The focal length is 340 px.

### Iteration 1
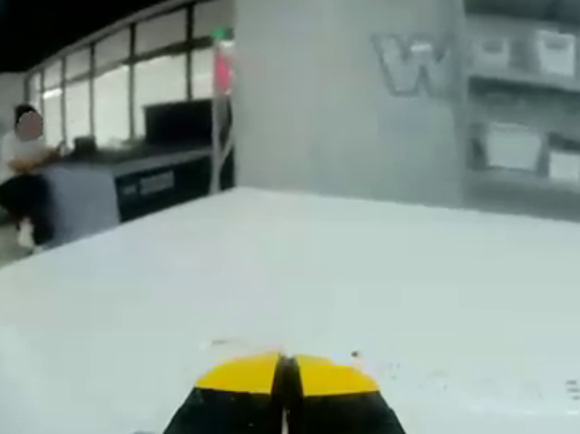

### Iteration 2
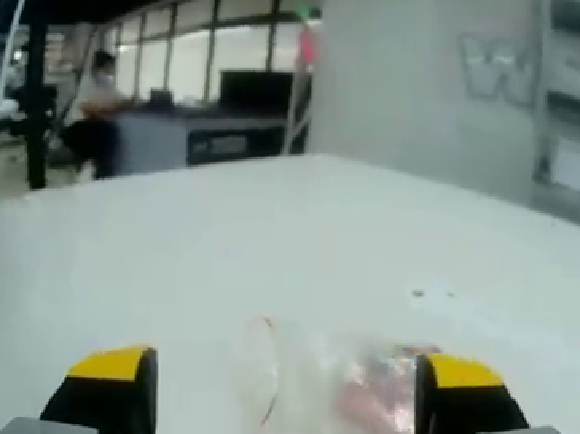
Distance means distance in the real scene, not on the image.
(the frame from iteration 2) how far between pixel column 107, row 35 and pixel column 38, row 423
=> 6.31 metres.
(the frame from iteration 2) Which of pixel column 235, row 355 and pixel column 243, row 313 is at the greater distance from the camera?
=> Pixel column 243, row 313.
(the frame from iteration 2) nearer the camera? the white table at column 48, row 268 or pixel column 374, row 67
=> The white table at column 48, row 268.
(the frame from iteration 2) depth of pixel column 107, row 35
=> 4.58 metres.
